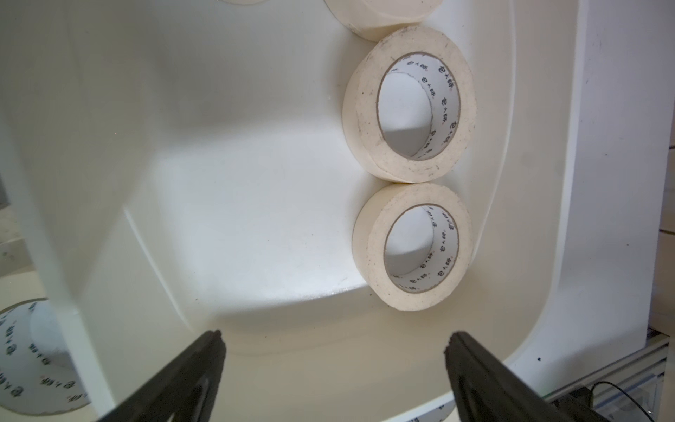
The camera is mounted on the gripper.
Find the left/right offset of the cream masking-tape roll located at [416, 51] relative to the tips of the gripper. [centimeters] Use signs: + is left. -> -6.5
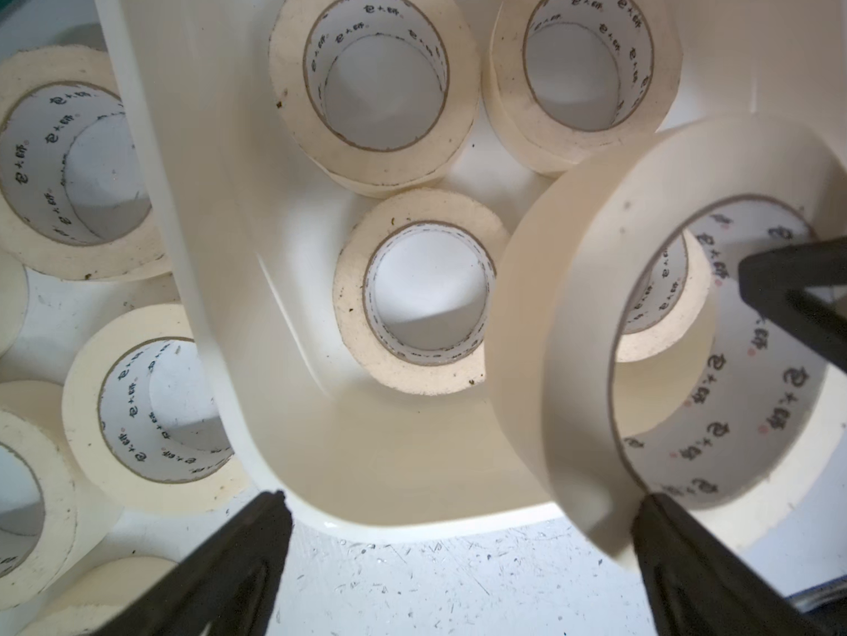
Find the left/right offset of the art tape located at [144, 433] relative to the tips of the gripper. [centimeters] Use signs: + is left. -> +19.9
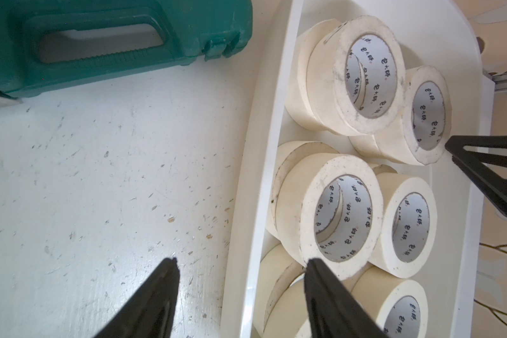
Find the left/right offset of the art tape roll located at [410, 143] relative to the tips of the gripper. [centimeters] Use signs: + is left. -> -20.2
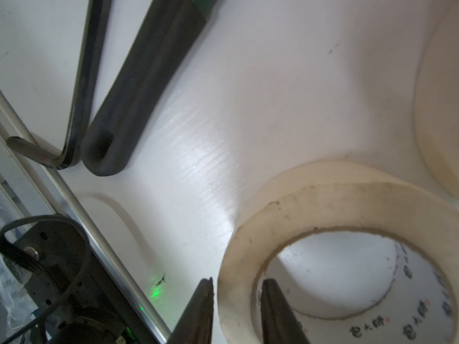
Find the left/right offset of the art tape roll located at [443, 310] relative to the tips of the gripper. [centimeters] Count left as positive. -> -8.3
